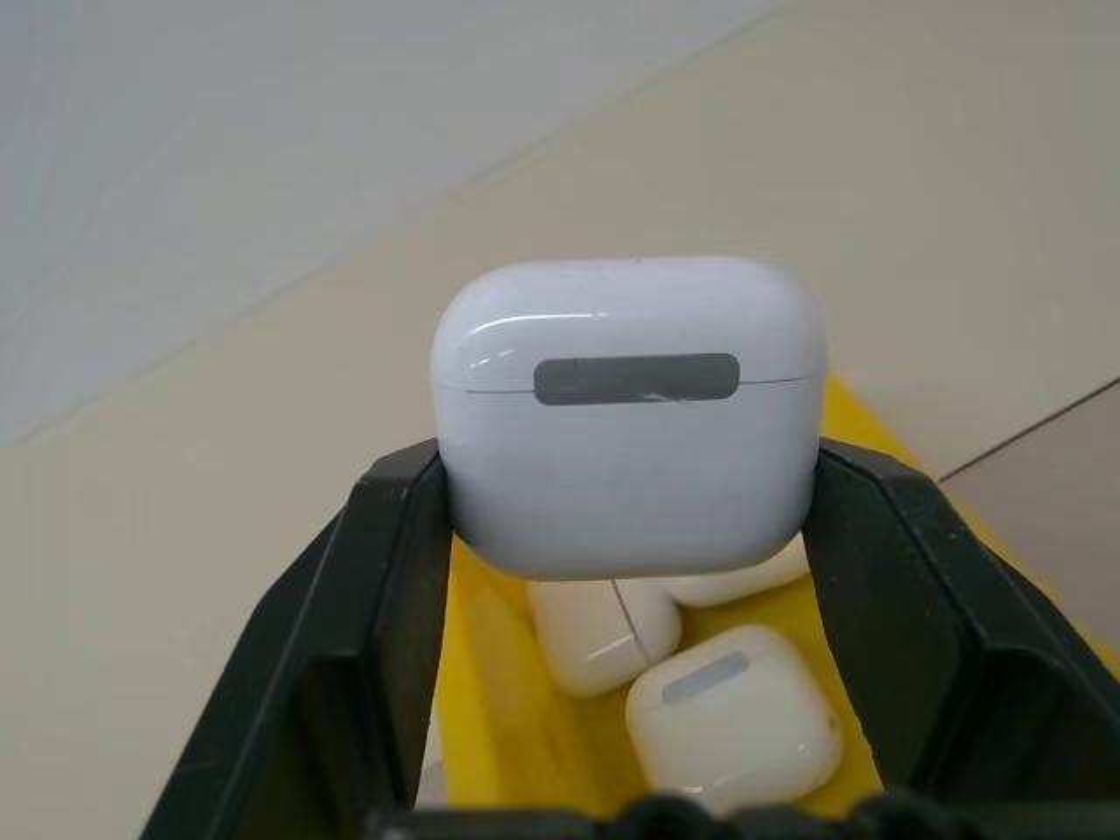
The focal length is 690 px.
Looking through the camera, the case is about 8 cm away.
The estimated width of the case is 5 cm.
